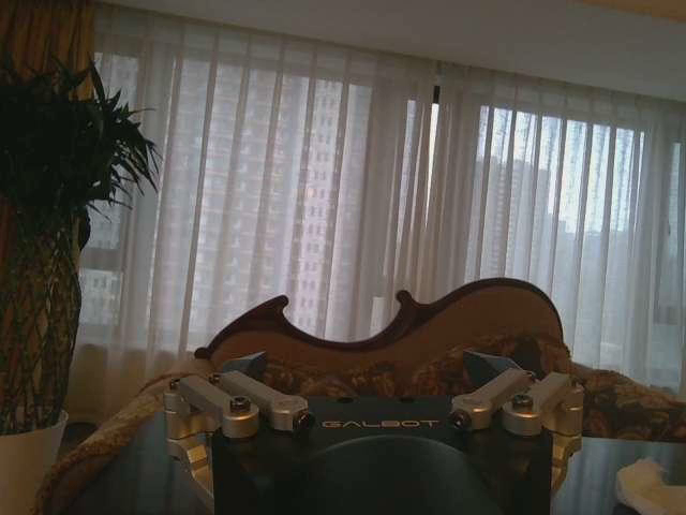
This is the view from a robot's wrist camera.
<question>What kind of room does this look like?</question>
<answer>A living room</answer>
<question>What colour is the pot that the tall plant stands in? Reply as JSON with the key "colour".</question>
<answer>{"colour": "white"}</answer>
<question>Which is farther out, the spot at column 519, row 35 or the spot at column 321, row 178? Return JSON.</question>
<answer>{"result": "spot at column 321, row 178"}</answer>
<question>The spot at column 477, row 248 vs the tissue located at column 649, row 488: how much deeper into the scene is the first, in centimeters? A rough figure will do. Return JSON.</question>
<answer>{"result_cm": 214}</answer>
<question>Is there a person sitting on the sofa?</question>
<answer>No, nobody is there.</answer>
